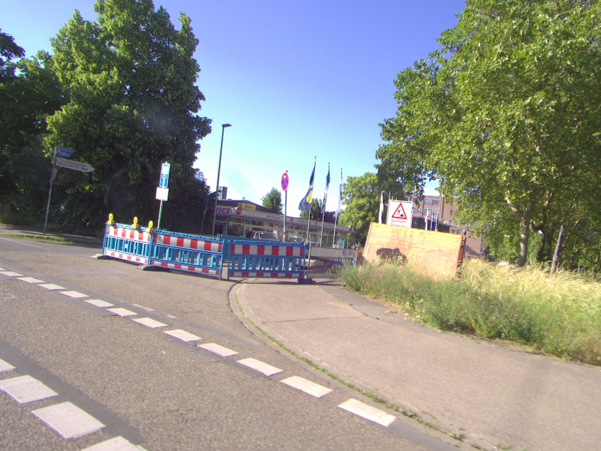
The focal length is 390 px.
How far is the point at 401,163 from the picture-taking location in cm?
2073

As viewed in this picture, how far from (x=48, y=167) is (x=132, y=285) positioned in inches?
589

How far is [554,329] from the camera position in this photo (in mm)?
5870

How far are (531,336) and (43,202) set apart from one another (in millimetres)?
22583

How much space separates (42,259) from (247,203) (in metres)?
35.2

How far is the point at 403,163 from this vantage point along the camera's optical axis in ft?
69.5

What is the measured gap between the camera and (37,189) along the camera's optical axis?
68.1 feet

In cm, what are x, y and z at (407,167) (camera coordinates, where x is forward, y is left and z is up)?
(2195, -616, 316)

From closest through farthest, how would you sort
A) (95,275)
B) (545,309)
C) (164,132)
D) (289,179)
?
(545,309), (95,275), (289,179), (164,132)

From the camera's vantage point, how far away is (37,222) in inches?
790

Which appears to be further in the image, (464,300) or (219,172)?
(219,172)

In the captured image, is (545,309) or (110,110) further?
(110,110)

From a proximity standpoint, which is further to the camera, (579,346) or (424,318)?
(424,318)

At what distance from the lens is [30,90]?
74.5 feet

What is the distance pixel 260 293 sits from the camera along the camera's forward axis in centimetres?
905

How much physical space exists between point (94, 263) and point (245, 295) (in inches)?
195

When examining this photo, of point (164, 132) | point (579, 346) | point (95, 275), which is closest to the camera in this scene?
point (579, 346)

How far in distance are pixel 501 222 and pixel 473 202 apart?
17.6 ft

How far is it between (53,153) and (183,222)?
6.70 metres

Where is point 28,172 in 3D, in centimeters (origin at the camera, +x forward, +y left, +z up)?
(2005, 1312, 247)

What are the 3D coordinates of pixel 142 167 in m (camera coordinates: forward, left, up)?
(20.94, 8.14, 2.87)

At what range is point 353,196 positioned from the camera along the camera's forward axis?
66473 mm

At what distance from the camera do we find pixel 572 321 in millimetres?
5919
